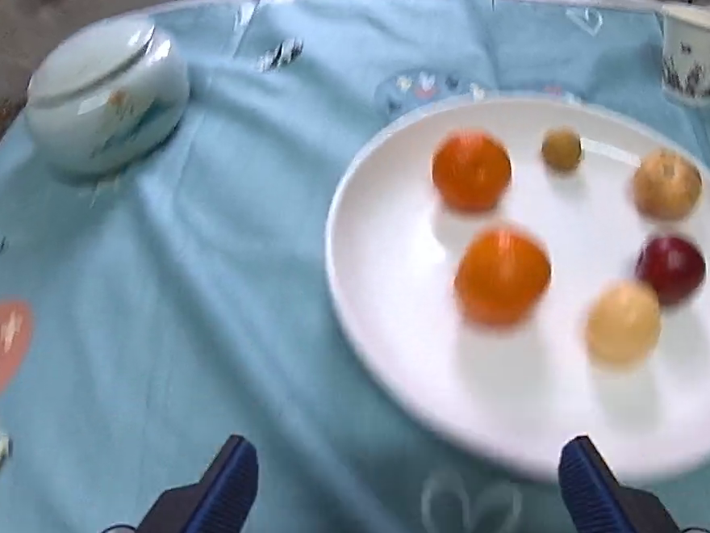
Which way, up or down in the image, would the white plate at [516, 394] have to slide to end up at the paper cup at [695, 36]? Up.
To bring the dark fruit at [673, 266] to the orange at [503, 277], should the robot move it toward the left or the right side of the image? Left.
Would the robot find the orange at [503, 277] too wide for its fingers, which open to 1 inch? Yep.
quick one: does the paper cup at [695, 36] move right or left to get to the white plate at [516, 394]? Left.
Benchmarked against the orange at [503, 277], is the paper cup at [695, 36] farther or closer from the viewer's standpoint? Farther.
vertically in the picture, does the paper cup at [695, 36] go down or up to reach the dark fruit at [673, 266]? Down.
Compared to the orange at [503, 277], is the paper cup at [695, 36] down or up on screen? Up.
